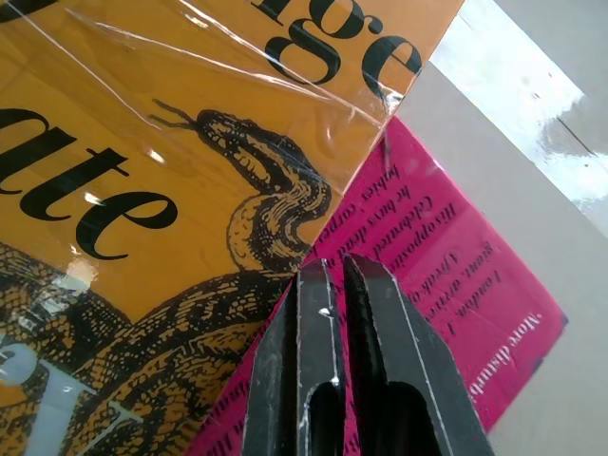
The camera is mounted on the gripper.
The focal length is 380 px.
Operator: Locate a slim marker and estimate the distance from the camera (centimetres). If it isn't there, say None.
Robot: None
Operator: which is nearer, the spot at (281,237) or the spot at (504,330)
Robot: spot at (281,237)
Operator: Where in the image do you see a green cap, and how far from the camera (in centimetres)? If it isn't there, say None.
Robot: None
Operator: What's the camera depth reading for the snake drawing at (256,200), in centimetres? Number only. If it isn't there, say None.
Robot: 10.0
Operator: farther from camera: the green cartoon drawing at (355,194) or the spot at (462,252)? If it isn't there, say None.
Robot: None
